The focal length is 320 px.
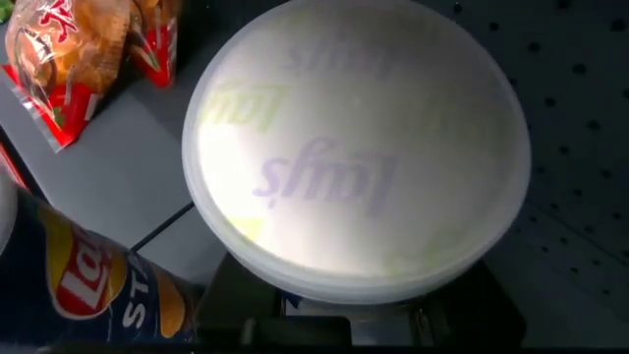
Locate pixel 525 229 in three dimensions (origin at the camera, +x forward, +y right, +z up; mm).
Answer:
(277, 181, -42)

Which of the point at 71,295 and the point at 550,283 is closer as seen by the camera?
the point at 71,295

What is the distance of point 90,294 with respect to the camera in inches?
4.68

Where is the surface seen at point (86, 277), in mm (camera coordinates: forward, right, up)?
(119, -84, -36)

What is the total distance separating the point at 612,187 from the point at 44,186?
48.4 cm

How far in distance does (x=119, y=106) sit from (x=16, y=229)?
34.6 cm

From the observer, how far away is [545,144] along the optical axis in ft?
0.718

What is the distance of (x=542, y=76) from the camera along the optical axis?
0.195m

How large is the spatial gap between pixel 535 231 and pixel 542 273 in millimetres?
39

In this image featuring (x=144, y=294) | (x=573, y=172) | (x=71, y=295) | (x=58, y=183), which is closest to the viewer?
(x=71, y=295)

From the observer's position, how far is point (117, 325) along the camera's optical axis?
0.432 ft

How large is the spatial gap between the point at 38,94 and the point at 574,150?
485mm

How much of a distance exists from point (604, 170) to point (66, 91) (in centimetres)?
48.0

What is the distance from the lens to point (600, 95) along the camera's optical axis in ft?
0.590

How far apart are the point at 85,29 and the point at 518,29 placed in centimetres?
37.5

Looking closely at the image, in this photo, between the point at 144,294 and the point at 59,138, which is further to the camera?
the point at 59,138

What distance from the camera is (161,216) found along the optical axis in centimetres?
31.4

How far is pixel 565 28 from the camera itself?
17.2 centimetres

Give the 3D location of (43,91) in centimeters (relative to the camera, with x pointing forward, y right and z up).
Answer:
(33.4, -28.2, 9.3)

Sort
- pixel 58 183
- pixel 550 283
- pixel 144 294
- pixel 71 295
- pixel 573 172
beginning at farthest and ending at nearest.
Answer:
pixel 58 183
pixel 550 283
pixel 573 172
pixel 144 294
pixel 71 295

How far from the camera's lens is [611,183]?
0.670 feet

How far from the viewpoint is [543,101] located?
203 millimetres
